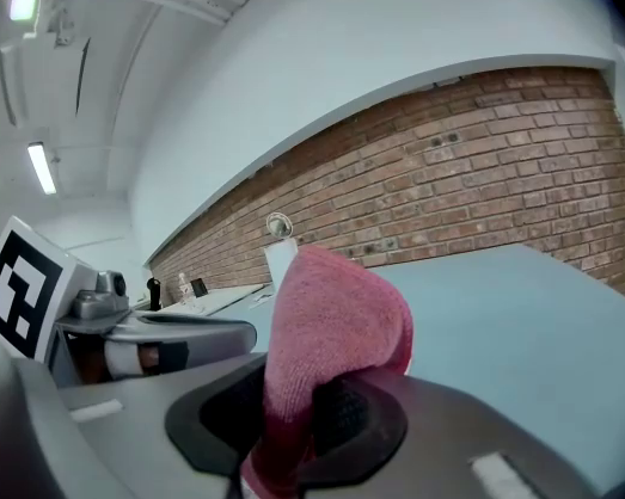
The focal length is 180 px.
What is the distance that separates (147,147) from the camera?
161.2 cm

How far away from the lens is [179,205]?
1.345 metres

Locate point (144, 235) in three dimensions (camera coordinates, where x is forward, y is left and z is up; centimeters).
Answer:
(212.5, 260.8, 27.0)

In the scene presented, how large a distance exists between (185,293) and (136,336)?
41.55 inches

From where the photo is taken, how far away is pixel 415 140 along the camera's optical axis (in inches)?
24.78

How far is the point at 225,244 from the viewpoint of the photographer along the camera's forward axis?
130.7 centimetres

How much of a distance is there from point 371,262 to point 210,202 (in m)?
1.165

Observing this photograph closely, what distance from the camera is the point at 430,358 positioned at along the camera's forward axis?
0.687ft

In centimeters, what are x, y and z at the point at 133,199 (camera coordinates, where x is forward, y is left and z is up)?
(225.6, 311.2, 96.0)

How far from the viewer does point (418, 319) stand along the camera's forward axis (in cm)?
31.7

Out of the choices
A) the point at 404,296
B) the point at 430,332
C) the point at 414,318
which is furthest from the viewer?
the point at 404,296

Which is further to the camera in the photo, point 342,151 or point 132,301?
point 132,301

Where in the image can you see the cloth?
[330,321]

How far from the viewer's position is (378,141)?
70.0cm

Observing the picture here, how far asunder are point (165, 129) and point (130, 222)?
2.437 meters

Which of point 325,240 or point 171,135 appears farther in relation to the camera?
point 171,135

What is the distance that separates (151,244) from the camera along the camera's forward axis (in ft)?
6.486

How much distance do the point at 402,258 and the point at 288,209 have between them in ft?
2.020
